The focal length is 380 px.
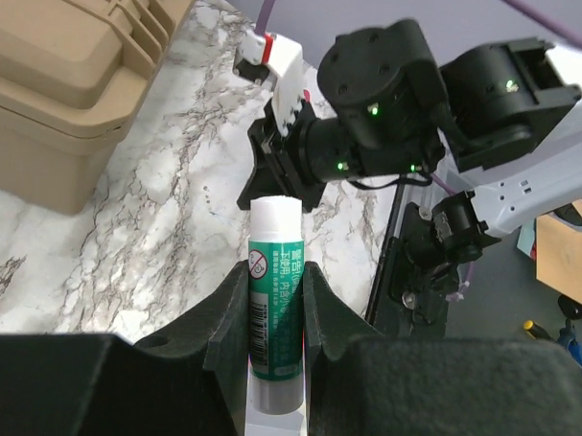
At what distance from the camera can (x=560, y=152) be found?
1.421ft

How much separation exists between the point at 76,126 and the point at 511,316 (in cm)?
71.9

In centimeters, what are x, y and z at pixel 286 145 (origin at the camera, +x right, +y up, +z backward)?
(-0.4, 6.1, -31.7)

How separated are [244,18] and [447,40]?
361 mm

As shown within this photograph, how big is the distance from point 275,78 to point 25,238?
0.290 metres

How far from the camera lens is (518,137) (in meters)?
0.255

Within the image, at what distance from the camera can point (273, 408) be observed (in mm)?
125

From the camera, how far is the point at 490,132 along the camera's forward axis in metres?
0.262

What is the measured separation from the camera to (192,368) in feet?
0.205

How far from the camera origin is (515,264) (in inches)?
29.05

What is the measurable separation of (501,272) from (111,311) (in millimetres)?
670

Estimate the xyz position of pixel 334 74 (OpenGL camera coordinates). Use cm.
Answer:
(2.8, 9.2, -24.0)

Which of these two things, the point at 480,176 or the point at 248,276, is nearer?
the point at 248,276

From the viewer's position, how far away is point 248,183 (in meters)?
0.383

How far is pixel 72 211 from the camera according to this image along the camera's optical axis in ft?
1.258

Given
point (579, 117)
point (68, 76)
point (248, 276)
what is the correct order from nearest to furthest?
point (248, 276) < point (68, 76) < point (579, 117)

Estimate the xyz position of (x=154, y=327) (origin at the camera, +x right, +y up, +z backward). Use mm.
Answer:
(-140, -113, -386)

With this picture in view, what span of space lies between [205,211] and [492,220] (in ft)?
1.186

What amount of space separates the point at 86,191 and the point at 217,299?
0.321 m

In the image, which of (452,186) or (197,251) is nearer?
(197,251)

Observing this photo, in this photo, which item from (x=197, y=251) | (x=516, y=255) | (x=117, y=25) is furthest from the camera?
(x=516, y=255)

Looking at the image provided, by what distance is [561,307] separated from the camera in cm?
74.5
